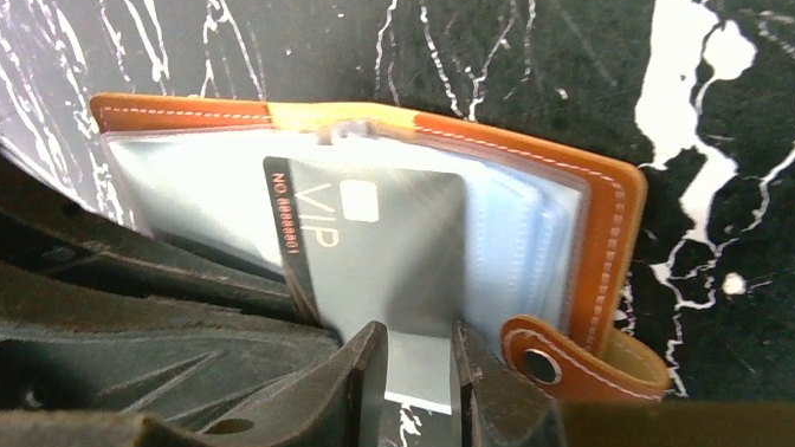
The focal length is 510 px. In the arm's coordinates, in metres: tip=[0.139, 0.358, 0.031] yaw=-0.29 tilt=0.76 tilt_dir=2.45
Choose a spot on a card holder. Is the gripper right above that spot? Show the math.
Card holder: at (582, 360)
Spot straight below the gripper: (420, 328)
Error right in the image ≈ 0.049 m
Error up in the image ≈ 0.017 m (as if seen from straight overhead; perspective puts the point's pixel below the landing spot)
Image right, in the arm's axes = (cos(yaw), sin(yaw)) = (cos(-0.29), sin(-0.29)) = (0.958, -0.286)
Image up, in the arm's axes = (-sin(yaw), cos(yaw)) = (0.286, 0.958)
Move = error right × image right + error up × image up = 0.049 × (0.958, -0.286) + 0.017 × (0.286, 0.958) = (0.052, 0.002) m
Target = tip + move = (0.139, 0.358) + (0.052, 0.002) = (0.191, 0.360) m
Distance to move = √(0.052² + 0.002²) = 0.052 m
Lined up (within 0.02 m)? 0.052 ≥ 0.02, so no
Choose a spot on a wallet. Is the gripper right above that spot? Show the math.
Wallet: at (425, 219)
Spot straight below the gripper: (420, 328)
Error right in the image ≈ 0.002 m
Error up in the image ≈ 0.036 m
Image right, in the arm's axes = (cos(yaw), sin(yaw)) = (cos(-0.29), sin(-0.29)) = (0.958, -0.286)
Image up, in the arm's axes = (-sin(yaw), cos(yaw)) = (0.286, 0.958)
Move = error right × image right + error up × image up = 0.002 × (0.958, -0.286) + 0.036 × (0.286, 0.958) = (0.012, 0.034) m
Target = tip + move = (0.139, 0.358) + (0.012, 0.034) = (0.151, 0.392) m
Distance to move = √(0.012² + 0.034²) = 0.036 m
Lined up (within 0.02 m)? 0.036 ≥ 0.02, so no
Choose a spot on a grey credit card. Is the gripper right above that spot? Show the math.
Grey credit card: at (369, 221)
Spot straight below the gripper: (420, 328)
Error right in the image ≈ -0.013 m
Error up in the image ≈ 0.033 m
Image right, in the arm's axes = (cos(yaw), sin(yaw)) = (cos(-0.29), sin(-0.29)) = (0.958, -0.286)
Image up, in the arm's axes = (-sin(yaw), cos(yaw)) = (0.286, 0.958)
Move = error right × image right + error up × image up = -0.013 × (0.958, -0.286) + 0.033 × (0.286, 0.958) = (-0.003, 0.035) m
Target = tip + move = (0.139, 0.358) + (-0.003, 0.035) = (0.136, 0.393) m
Distance to move = √((-0.003)² + 0.035²) = 0.035 m
Lined up (within 0.02 m)? 0.035 ≥ 0.02, so no
